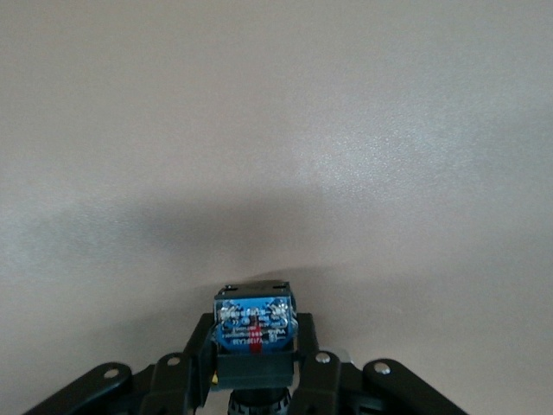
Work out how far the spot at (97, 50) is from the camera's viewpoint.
approximately 17.8 centimeters
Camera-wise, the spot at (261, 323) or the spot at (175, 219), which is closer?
the spot at (261, 323)
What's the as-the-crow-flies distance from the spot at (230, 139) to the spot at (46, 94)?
approximately 10.4 centimeters
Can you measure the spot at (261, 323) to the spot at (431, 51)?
approximately 15.8 centimeters
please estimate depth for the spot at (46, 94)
approximately 18.0 centimeters
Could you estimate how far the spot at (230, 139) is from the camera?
approximately 17.7 centimeters
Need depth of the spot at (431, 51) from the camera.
approximately 17.1 centimeters
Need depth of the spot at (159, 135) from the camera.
approximately 17.9 centimeters
